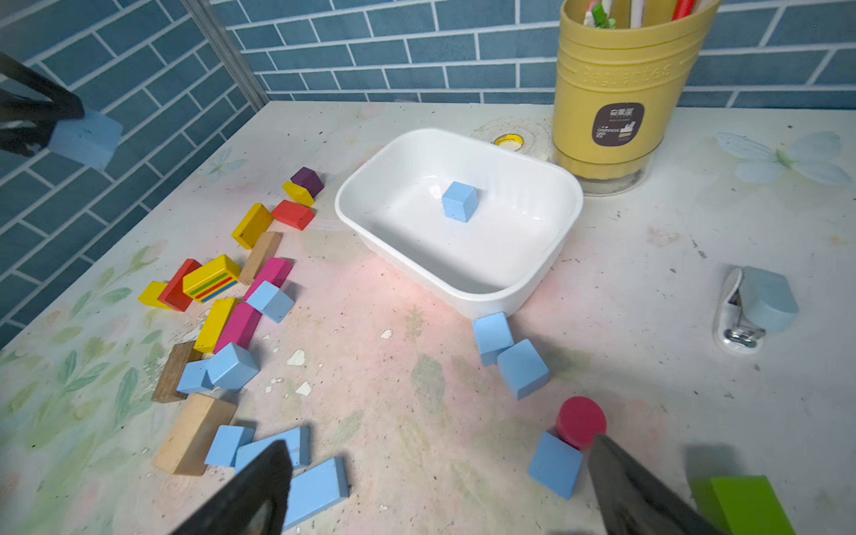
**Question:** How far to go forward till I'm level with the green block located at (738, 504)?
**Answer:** approx. 40 mm

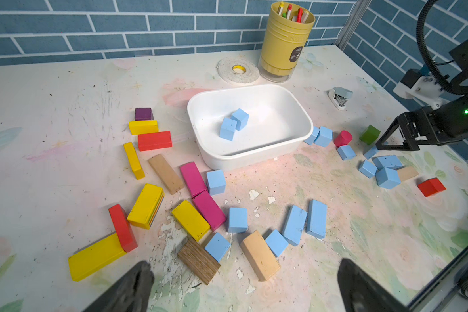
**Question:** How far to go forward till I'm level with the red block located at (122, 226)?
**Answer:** approx. 131 mm

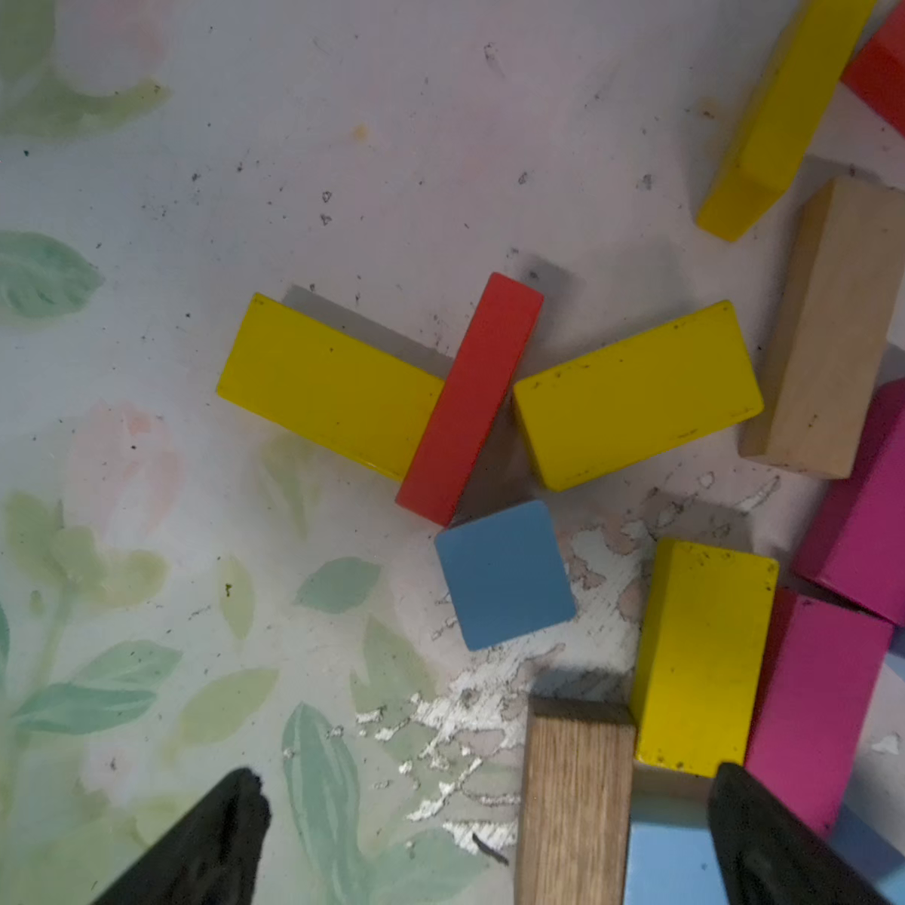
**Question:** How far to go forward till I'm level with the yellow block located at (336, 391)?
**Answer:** approx. 76 mm

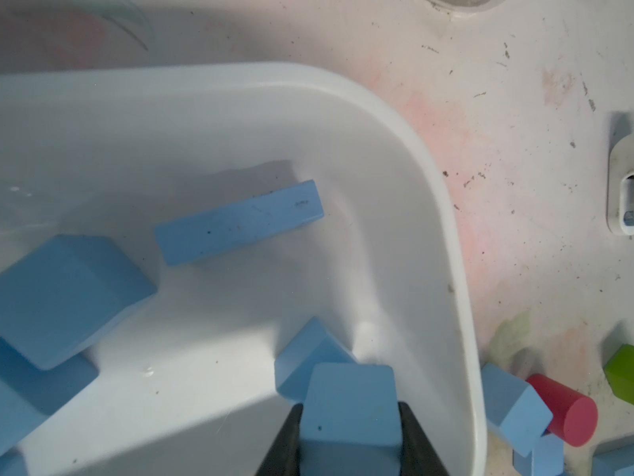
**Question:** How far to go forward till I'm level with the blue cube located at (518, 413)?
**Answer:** approx. 34 mm

